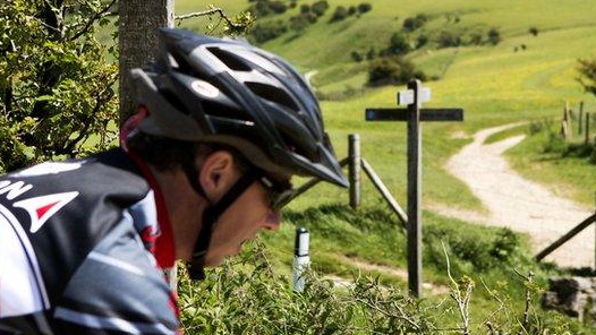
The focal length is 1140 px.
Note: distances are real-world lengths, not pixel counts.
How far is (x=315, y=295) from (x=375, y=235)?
11977mm

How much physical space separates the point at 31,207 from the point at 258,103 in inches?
17.0

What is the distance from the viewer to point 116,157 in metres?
2.09

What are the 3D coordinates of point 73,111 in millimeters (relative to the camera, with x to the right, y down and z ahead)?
(-1320, -332, 6828)

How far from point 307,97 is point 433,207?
23.8 meters

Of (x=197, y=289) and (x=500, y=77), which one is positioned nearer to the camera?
(x=197, y=289)

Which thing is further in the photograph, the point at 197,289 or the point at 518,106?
the point at 518,106

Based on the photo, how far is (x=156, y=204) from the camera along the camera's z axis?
79.6 inches

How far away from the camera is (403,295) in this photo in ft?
17.7

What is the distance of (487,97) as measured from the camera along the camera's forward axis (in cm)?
6068

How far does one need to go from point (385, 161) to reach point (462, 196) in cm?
551

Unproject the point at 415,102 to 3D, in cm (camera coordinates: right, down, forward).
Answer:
(152, -84, 1468)

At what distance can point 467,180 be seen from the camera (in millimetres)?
31573

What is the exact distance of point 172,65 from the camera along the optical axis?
212 centimetres

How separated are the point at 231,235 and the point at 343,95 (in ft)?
239

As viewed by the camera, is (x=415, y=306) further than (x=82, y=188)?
Yes

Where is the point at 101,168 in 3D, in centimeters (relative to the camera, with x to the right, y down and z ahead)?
(-34, 0, 203)

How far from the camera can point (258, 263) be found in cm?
618

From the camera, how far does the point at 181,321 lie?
5.43 m

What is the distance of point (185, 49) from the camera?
2.12m

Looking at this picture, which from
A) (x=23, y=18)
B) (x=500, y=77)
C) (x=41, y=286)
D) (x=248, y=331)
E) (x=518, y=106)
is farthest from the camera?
(x=500, y=77)

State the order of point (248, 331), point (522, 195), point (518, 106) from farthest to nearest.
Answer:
1. point (518, 106)
2. point (522, 195)
3. point (248, 331)

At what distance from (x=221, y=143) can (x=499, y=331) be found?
3.15 metres
